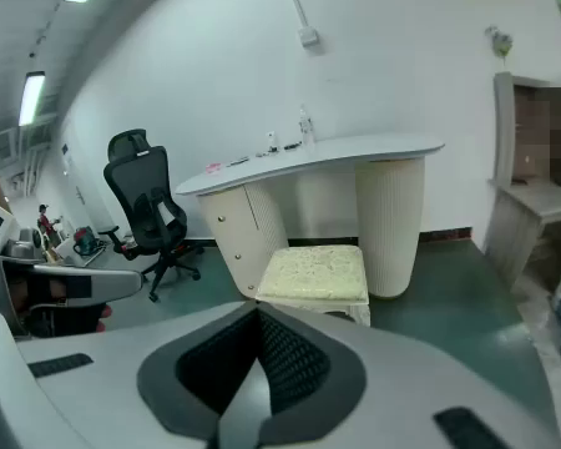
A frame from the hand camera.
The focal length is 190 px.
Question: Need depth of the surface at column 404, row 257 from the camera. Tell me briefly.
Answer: About 75.0 cm from the camera.

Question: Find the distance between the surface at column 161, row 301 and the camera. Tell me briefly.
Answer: That's 113.9 cm.

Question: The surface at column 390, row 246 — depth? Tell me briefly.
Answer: 73.3 cm, roughly.

